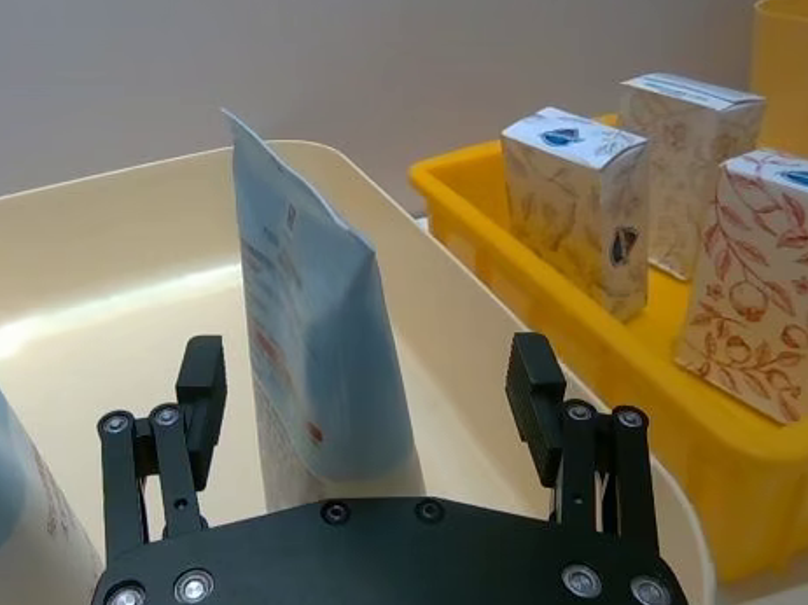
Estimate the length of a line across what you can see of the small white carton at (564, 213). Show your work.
Actual size ≈ 6.3 cm
Endpoints: (512, 213), (646, 214)
Apparent size = √((646 - 512)² + (214 - 213)²) = 134 px
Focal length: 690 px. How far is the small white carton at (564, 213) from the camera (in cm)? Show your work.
Distance from the camera = focal length × actual size / apparent size = 690 × 6.3 / 134 = 32.4 cm
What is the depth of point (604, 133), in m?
0.307
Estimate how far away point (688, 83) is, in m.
0.357
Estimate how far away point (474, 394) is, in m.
0.280
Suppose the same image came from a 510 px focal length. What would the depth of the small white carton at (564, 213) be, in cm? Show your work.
Distance from the camera = focal length × actual size / apparent size = 510 × 6.3 / 134 = 24.0 cm
